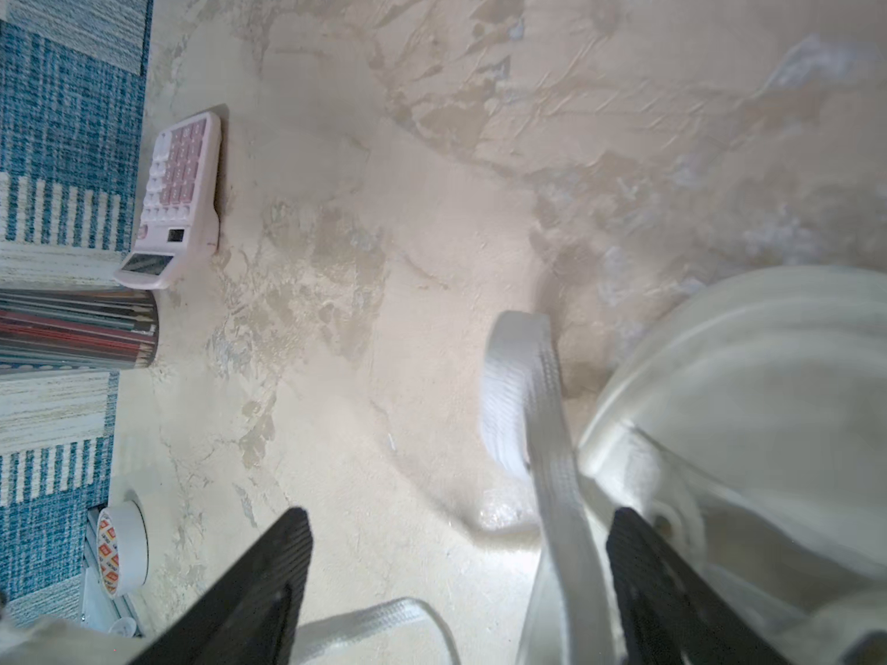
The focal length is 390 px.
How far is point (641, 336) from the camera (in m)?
0.147
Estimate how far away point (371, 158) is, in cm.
23.1
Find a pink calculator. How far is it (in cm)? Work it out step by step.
Location: (177, 232)
Opposite edges: (157, 288), (211, 112)
Apparent size = √((211 − 157)² + (288 − 112)²) = 184 px
Actual size ≈ 14.1 cm
Depth = focal length × actual size / apparent size = 390 × 14.1 / 184 = 29.9 cm
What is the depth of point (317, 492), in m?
0.262
